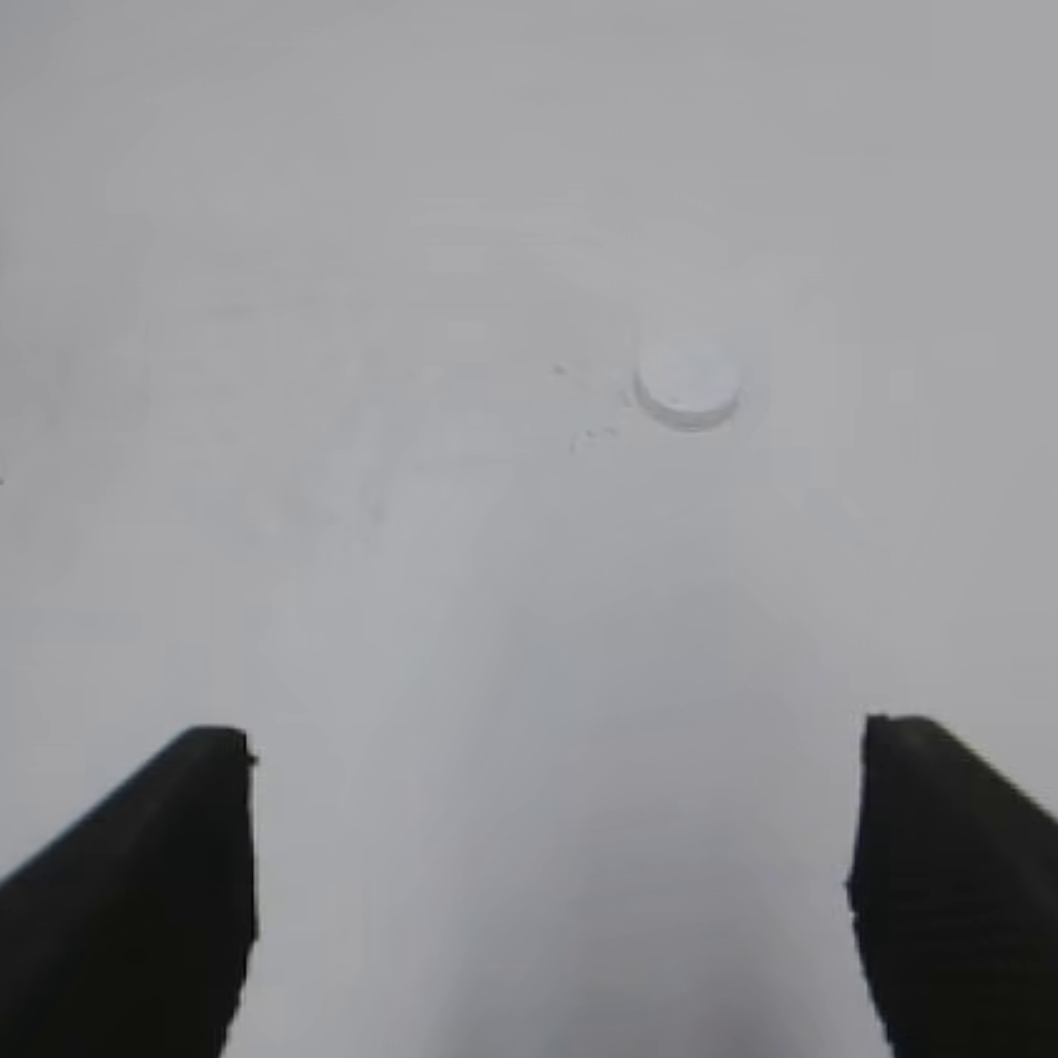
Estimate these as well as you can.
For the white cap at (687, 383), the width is 0.041m.
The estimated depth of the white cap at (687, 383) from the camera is 0.477m.
